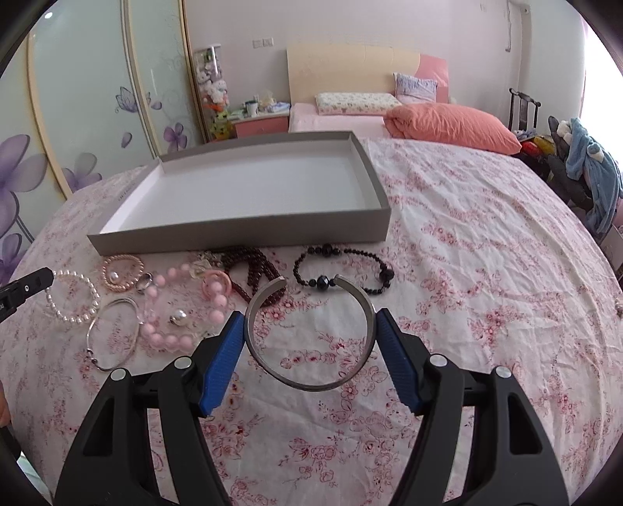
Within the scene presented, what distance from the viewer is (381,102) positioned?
4.895ft

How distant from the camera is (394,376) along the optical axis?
0.080 metres

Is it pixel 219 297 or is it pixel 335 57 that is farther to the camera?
pixel 335 57

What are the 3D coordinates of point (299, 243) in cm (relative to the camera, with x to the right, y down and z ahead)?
(-1.0, -0.8, 19.8)

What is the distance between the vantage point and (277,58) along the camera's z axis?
1567 millimetres

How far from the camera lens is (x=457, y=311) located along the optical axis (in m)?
0.146

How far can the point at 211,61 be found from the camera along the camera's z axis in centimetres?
138.4

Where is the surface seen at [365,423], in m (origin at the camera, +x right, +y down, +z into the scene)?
(0.029, 0.093, 0.104)

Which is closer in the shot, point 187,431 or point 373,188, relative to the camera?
point 187,431

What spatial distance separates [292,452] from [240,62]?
2389 mm

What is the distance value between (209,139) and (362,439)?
249.6 cm

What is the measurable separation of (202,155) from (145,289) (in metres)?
0.252

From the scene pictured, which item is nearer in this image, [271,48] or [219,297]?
[219,297]

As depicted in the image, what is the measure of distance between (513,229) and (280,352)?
0.275 meters

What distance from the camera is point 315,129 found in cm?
130.7

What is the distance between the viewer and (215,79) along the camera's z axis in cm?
150.8

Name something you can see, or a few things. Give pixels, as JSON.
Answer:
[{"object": "silver cuff bangle", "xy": [308, 383]}]

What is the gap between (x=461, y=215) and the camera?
22.2 centimetres
